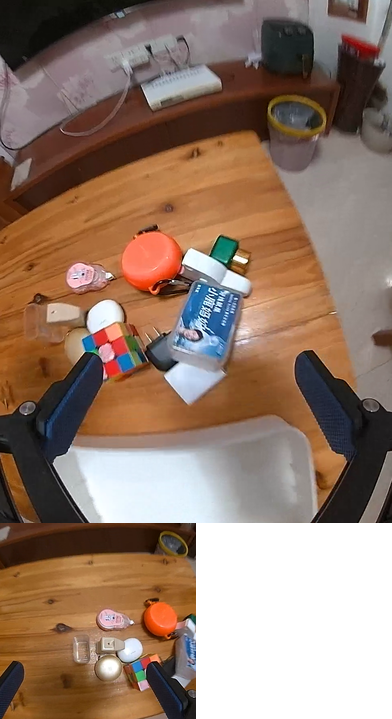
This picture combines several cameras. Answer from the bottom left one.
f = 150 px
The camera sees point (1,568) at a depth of 951 mm.
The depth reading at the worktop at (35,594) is 324 mm.
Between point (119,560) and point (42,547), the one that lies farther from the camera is point (42,547).
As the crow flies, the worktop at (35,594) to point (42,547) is 820 mm.
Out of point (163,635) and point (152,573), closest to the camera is point (163,635).
